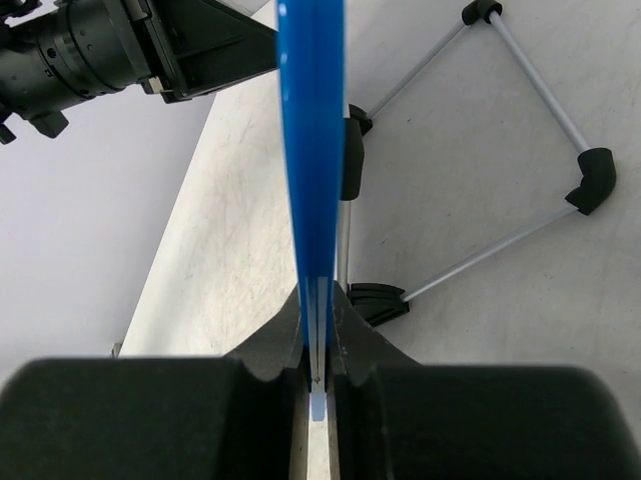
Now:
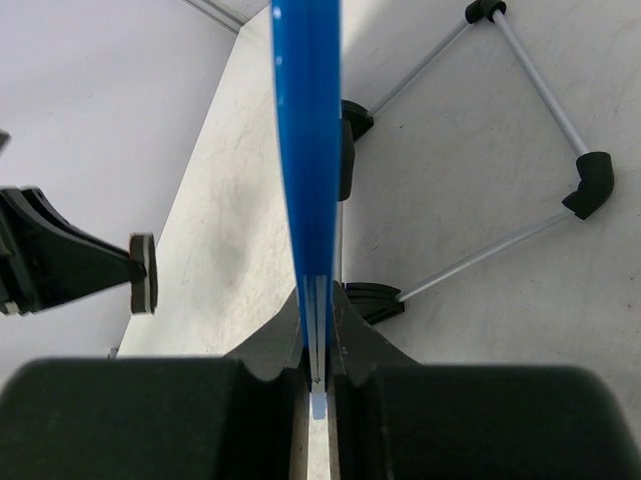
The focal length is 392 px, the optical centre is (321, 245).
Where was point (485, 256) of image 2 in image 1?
[493, 250]
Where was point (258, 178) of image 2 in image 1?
[263, 174]
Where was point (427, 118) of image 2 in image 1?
[434, 114]
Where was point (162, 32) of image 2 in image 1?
hidden
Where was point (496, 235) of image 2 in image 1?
[504, 230]
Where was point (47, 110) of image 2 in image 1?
hidden
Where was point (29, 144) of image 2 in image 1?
[32, 139]
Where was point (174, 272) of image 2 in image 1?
[178, 267]
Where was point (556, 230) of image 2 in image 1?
[565, 225]
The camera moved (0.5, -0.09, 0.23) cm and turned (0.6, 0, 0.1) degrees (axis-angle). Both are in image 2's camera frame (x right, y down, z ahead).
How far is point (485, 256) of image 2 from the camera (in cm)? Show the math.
Match in image 1: (493, 250)
Lens distortion: small
Without the rotation = (493, 250) rotated by (-0.6, 0, -0.1) degrees = (493, 254)
Shift in x = 493 - 485 = 8 px, too small to triangulate
Depth ≈ 17.7 cm
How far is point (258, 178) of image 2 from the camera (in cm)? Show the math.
Match in image 1: (263, 174)
Lens distortion: small
Without the rotation = (263, 174) rotated by (-0.6, 0, -0.1) degrees = (263, 178)
Shift in x = 263 - 258 = 5 px, too small to triangulate
Depth ≈ 43.6 cm
